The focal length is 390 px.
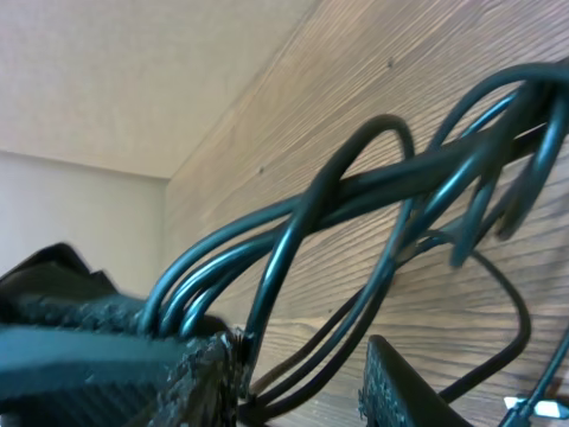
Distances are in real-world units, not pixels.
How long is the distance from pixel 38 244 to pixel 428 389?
1.075 m

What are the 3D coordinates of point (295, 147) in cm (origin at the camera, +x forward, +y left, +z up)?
(48.2, -1.5, 8.3)

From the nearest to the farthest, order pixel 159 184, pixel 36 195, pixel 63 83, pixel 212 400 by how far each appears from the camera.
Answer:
pixel 212 400, pixel 63 83, pixel 36 195, pixel 159 184

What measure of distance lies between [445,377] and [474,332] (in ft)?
0.140

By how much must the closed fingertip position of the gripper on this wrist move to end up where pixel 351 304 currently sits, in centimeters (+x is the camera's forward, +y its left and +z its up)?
(26.2, -5.8, -5.0)

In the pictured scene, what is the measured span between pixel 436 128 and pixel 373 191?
0.231 meters

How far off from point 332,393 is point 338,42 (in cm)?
36.9

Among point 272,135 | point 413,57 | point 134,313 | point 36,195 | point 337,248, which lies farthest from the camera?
point 36,195

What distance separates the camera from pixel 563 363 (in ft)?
0.661

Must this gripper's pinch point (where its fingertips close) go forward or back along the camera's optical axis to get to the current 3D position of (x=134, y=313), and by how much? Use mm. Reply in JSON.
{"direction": "forward", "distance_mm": 18}

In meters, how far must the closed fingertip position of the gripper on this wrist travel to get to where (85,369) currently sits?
0.057

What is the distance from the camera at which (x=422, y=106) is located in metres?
0.307

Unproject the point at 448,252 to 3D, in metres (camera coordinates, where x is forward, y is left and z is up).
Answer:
(0.273, -0.120, -0.028)

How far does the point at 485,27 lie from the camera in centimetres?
26.2

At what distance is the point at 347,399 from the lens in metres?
0.354

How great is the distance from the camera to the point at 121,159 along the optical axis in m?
0.956

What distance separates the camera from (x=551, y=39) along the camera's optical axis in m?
0.221

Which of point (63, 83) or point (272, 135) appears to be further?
point (63, 83)

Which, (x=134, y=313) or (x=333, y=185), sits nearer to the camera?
(x=333, y=185)

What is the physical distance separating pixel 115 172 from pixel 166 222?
191mm

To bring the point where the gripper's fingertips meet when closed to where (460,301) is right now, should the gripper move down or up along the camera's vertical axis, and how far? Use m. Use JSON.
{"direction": "down", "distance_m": 0.027}

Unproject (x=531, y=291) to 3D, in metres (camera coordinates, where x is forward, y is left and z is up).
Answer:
(0.220, -0.147, -0.046)

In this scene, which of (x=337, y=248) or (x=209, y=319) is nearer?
(x=209, y=319)

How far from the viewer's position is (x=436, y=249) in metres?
0.282

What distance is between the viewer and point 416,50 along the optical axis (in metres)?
0.318

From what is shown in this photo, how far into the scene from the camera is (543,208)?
21.8cm

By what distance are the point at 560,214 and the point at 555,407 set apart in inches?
4.19
